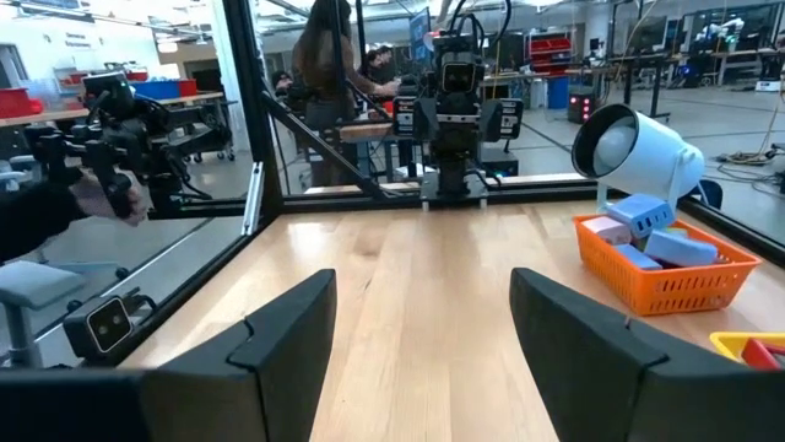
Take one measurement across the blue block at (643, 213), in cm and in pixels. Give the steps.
Real size ≈ 5.2 cm
Edge pixels: (624, 223), (666, 202)
Size in pixels = √((666 - 624)² + (223 - 202)²) = 47 px
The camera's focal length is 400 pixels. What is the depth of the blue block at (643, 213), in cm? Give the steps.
Depth = focal length × real size / size in pixels = 400 × 5.2 / 47 = 44.3 cm
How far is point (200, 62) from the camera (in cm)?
467.8
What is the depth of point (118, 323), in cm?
41.4
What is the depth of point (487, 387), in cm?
32.5
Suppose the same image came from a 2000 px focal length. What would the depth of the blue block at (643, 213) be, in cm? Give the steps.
Depth = focal length × real size / size in pixels = 2000 × 5.2 / 47 = 221.3 cm
